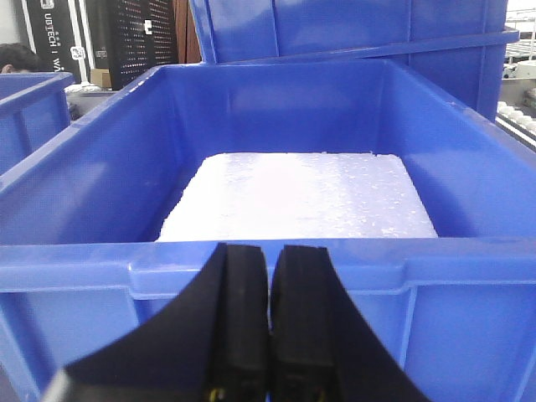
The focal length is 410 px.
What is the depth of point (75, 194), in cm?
32.9
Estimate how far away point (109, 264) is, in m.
0.182
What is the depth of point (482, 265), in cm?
17.9
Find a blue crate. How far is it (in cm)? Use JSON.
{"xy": [447, 301], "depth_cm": 19.8}
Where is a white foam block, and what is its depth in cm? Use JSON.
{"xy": [243, 196], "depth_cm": 42.6}
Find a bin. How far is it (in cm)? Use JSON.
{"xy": [453, 41], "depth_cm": 57.5}
